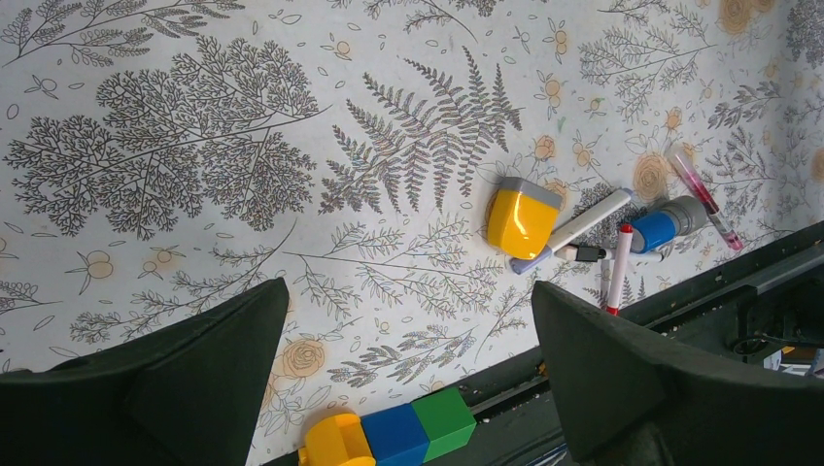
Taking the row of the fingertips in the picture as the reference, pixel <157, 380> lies below it.
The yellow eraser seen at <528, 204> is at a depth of 28.7 centimetres.
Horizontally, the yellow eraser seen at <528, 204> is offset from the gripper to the right.
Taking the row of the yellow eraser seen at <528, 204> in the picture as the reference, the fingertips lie below it.
